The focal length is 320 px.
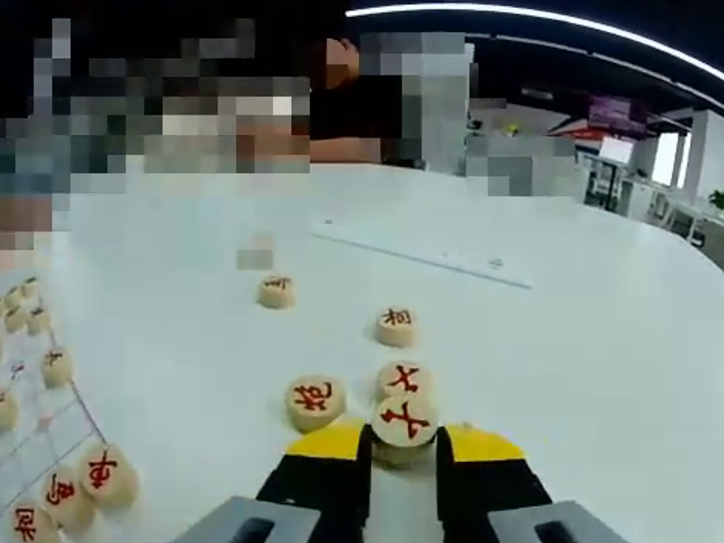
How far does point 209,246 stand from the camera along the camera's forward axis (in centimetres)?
31.4

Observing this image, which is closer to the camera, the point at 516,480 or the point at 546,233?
the point at 516,480

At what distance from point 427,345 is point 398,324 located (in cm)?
2.1

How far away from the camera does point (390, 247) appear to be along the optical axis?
322mm

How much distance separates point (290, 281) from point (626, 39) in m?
4.95

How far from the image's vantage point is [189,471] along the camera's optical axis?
3.94 inches

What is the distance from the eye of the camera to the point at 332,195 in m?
0.53

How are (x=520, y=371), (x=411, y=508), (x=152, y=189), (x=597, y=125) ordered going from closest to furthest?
(x=411, y=508)
(x=520, y=371)
(x=152, y=189)
(x=597, y=125)

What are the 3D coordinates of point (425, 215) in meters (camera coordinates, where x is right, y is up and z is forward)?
(0.087, 0.077, 0.434)

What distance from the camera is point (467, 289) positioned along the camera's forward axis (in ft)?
0.81

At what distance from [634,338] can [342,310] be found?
0.733ft

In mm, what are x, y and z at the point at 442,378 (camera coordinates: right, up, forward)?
(41, -56, 159)

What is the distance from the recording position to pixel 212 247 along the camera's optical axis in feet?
1.01

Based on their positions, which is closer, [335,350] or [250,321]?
[335,350]

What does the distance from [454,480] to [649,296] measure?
32.2 centimetres

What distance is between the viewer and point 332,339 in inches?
7.37

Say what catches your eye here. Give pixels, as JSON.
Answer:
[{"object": "long clear ruler-like strip", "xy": [419, 255]}]

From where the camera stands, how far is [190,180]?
2.274 feet
